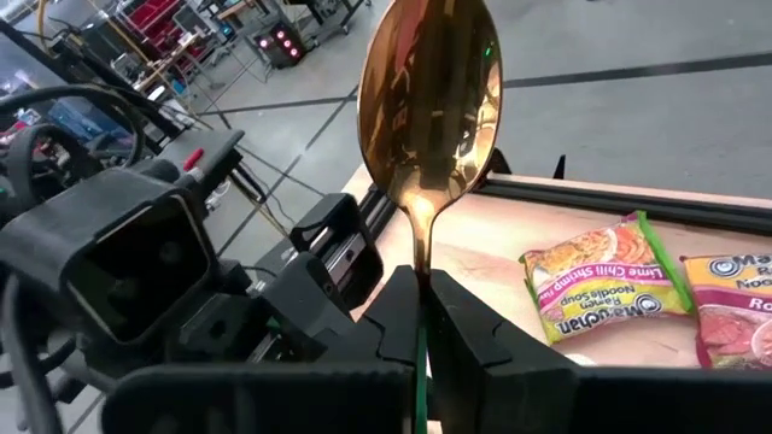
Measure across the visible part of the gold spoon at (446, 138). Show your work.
Actual size: about 3.6 cm
Edge pixels: (358, 138), (495, 138)
Apparent size = 495 - 358 = 137 px
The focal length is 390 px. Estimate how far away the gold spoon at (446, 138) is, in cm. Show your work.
Depth = focal length * actual size / apparent size = 390 * 3.6 / 137 = 10.2 cm
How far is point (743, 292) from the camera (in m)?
0.329
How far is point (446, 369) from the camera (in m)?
0.078
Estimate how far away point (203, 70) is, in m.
5.410
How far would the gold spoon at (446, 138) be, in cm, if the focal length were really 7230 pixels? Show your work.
Depth = focal length * actual size / apparent size = 7230 * 3.6 / 137 = 190.0 cm
